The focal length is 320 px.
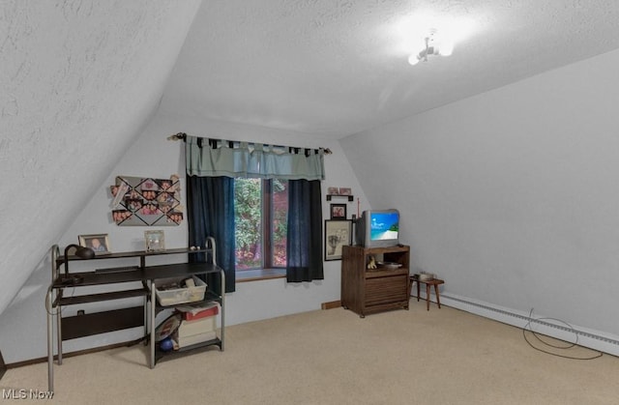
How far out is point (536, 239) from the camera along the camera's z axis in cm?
303

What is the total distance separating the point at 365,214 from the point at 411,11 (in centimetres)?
266

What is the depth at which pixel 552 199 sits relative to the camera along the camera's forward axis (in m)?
2.74

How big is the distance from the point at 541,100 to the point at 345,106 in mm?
1500

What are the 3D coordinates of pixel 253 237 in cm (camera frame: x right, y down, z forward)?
(-69, 43, 401)

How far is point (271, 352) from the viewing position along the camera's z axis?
9.53 feet

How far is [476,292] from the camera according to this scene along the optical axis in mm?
3773

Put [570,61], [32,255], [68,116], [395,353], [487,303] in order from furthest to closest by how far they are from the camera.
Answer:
[487,303]
[395,353]
[570,61]
[32,255]
[68,116]

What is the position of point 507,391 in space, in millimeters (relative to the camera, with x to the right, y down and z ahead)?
(1391, 1333, 2270)

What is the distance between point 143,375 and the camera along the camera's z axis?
2.50 m

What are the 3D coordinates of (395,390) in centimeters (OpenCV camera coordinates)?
(61, 134, 230)

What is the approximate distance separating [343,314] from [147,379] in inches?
86.9

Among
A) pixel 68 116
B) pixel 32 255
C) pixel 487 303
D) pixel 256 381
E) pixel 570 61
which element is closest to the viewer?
pixel 68 116

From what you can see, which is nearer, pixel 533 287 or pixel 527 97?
pixel 527 97

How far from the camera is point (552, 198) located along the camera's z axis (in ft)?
8.97

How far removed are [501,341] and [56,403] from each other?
3629 millimetres

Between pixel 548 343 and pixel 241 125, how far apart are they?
3.76 metres

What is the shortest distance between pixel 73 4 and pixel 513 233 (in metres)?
3.66

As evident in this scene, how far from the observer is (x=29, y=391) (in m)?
2.27

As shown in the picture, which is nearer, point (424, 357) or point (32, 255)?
point (32, 255)

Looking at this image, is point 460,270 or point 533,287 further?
point 460,270

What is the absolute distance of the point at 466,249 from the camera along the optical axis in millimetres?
3691

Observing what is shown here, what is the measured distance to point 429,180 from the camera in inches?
143
